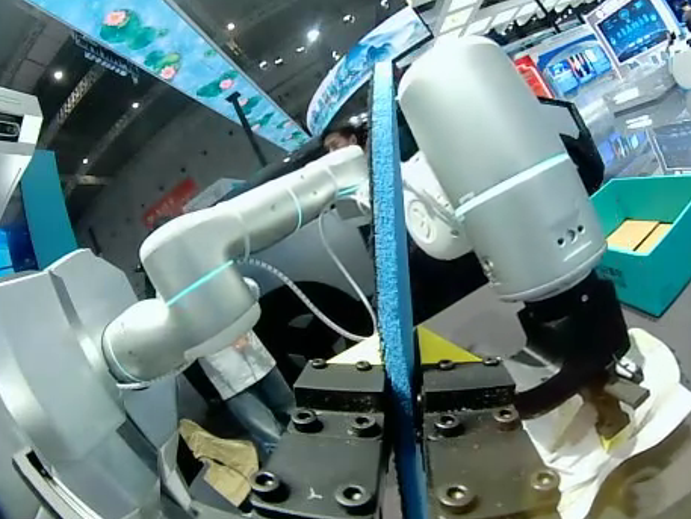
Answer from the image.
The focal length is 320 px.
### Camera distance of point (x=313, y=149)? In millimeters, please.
About 2773 millimeters

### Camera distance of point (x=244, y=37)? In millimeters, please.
About 4820 millimeters

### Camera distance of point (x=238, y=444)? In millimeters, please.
About 1675 millimeters

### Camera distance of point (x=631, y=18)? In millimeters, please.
About 3118 millimeters

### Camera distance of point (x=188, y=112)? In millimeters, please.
About 6126 millimeters

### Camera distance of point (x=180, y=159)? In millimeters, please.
About 6390 millimeters

